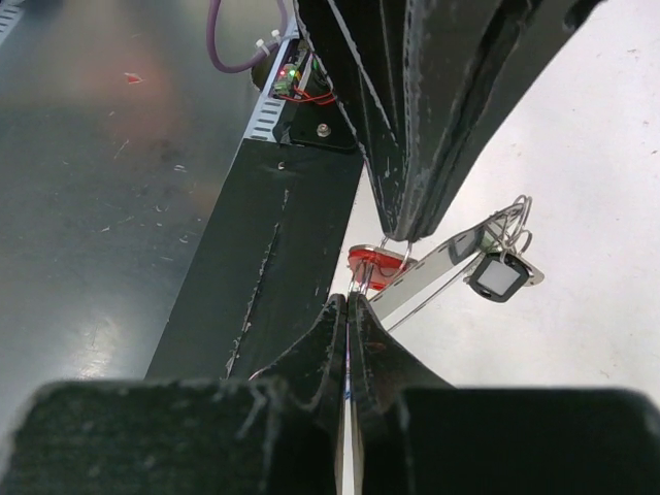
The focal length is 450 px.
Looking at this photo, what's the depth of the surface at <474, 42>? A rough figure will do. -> around 8 cm
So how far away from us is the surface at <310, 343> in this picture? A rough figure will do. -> around 10 cm
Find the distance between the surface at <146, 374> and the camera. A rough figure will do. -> around 36 cm
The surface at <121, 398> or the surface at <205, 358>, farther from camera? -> the surface at <205, 358>
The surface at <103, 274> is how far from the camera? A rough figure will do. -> around 41 cm
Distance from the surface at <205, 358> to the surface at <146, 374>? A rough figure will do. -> around 5 cm
